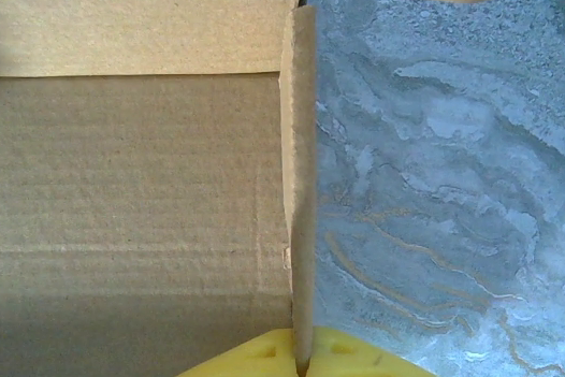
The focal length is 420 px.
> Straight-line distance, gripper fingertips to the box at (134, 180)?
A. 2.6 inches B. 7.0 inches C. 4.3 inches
A
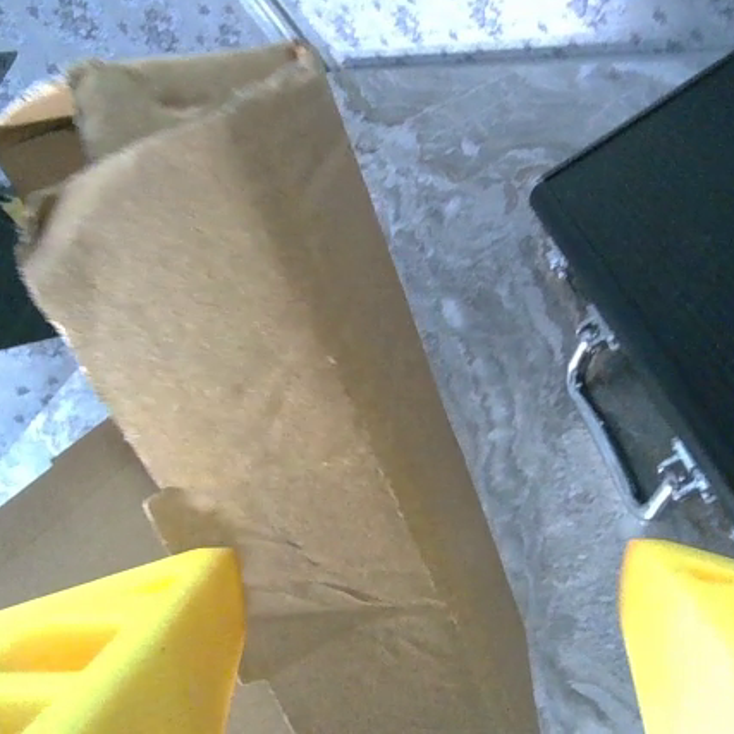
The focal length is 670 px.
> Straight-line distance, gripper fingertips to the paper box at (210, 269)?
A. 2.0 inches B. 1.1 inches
A
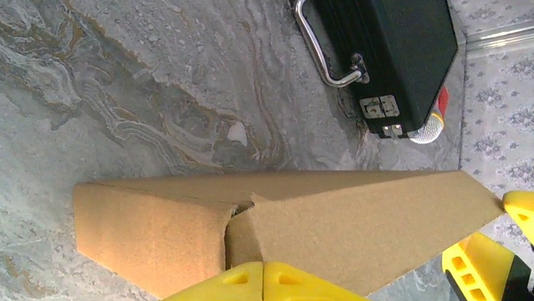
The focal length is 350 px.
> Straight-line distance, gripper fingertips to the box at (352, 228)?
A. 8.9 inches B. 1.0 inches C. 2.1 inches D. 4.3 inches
C
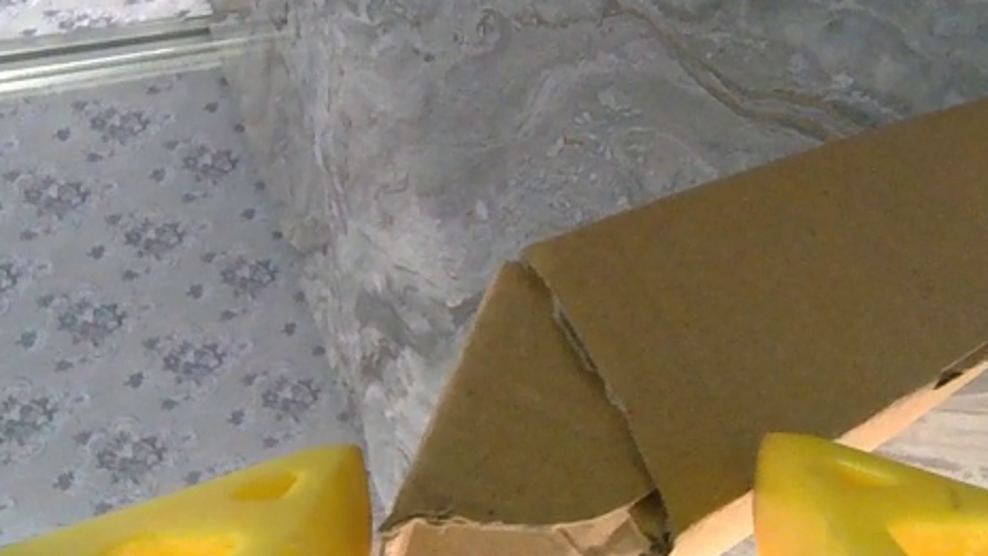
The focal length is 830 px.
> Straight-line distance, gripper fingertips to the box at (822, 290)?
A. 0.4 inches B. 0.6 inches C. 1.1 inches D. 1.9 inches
D
